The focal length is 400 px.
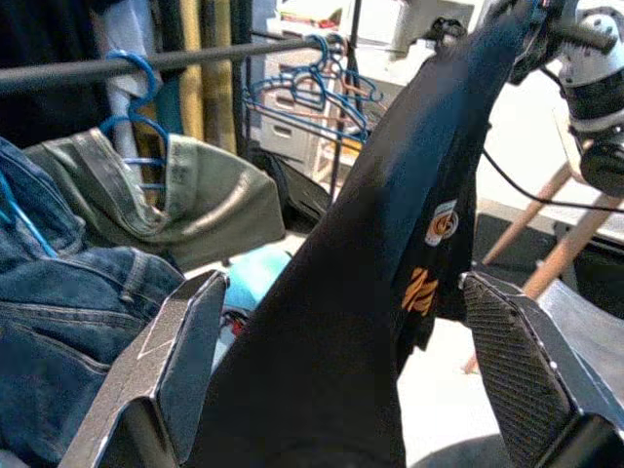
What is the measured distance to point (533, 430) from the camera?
0.247 ft

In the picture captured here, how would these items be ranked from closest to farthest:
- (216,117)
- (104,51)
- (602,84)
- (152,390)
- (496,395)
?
(152,390), (496,395), (602,84), (104,51), (216,117)

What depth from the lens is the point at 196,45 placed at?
583 mm

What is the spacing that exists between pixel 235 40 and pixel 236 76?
0.218 feet

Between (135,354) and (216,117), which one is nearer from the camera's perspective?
(135,354)

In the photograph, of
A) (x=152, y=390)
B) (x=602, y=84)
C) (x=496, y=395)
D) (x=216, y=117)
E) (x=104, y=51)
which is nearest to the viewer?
(x=152, y=390)

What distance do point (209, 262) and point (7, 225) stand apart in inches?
8.09

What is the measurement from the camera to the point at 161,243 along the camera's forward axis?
42.7 cm

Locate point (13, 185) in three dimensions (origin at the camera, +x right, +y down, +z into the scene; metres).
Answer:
(-0.237, -0.037, 0.309)

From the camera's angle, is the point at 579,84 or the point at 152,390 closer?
the point at 152,390

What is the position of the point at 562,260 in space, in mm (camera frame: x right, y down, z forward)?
(464, 53, 732)

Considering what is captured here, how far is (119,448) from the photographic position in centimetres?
6.2

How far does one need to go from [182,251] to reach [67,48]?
267 mm

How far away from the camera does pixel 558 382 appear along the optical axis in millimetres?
69

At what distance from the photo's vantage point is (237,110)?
72.2cm

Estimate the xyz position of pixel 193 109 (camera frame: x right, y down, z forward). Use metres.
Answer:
(-0.184, -0.189, 0.604)

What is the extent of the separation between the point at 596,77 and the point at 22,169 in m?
0.49

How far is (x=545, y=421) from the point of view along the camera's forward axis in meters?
0.07

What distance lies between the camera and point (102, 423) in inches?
2.44

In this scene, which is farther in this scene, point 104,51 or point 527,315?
point 104,51

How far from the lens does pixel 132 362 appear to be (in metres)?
0.07

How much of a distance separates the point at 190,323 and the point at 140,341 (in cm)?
1.0

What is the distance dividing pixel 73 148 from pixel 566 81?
1.579ft
